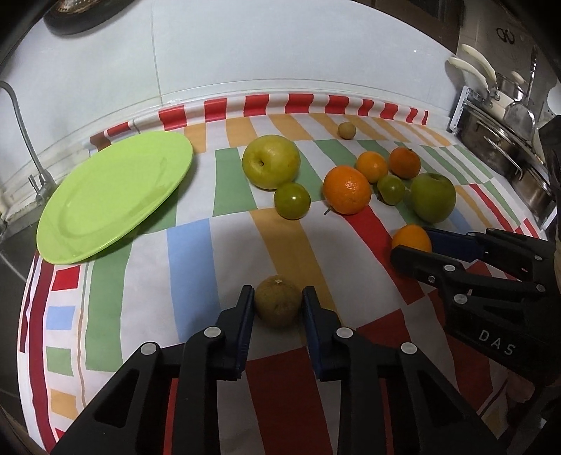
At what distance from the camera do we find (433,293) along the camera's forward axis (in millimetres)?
132

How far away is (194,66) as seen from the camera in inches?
9.38

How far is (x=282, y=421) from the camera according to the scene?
0.08m

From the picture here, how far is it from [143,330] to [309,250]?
0.13 metres

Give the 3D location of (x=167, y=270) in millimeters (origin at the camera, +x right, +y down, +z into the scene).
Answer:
(-78, 23, 137)

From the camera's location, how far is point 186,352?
0.06 metres

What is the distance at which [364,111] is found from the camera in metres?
0.35

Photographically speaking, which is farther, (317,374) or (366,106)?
(366,106)

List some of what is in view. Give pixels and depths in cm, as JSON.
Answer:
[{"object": "empty green plate", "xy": [112, 196], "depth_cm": 18.1}, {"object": "small brownish-yellow fruit", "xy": [278, 305], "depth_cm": 10.4}, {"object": "striped cloth", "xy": [196, 266], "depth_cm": 14.0}]

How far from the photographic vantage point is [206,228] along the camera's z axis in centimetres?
16.3

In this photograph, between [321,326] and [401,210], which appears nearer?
[321,326]

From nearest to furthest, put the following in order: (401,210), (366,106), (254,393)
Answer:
(254,393)
(401,210)
(366,106)

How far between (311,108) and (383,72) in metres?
0.20

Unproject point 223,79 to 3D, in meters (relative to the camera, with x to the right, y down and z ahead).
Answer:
(-0.089, -0.258, 0.272)

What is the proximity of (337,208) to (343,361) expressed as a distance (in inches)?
4.89

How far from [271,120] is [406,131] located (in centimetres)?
28.0

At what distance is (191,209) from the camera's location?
0.17 m

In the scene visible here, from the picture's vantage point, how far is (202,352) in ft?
0.21
